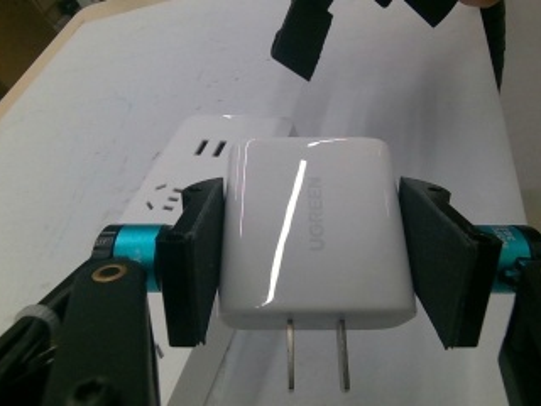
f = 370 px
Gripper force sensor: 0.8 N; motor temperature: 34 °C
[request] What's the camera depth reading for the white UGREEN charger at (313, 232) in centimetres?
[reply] About 8.2 centimeters
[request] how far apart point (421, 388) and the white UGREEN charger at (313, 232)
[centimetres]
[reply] About 11.2 centimeters
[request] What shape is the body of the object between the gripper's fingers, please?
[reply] It is a square-like block with rounded corners.
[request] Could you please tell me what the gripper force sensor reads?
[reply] 0.8 N
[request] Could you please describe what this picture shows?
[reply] A gripper is holding a white UGREEN charger between its two black fingers, with a white power strip lying on a white surface behind it.
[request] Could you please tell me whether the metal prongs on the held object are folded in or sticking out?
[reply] Sticking out
